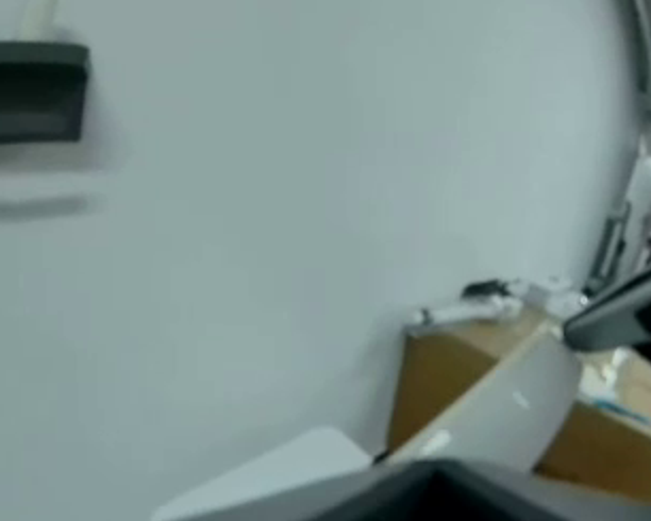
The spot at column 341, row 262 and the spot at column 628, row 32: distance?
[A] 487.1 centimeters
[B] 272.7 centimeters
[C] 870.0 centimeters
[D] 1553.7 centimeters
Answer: [B]
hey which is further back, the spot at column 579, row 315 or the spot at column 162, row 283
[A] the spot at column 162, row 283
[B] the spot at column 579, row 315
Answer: [A]
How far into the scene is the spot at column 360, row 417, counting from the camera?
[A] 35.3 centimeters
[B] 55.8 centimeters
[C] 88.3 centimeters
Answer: [C]
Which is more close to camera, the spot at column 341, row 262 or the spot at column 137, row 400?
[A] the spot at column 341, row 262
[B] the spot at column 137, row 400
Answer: [B]
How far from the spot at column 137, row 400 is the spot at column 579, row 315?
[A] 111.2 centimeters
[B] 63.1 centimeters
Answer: [B]
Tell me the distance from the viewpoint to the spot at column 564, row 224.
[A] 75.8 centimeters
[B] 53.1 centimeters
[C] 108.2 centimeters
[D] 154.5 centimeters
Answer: [D]
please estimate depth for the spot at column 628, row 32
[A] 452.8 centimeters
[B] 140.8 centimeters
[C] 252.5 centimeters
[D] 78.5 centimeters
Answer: [B]
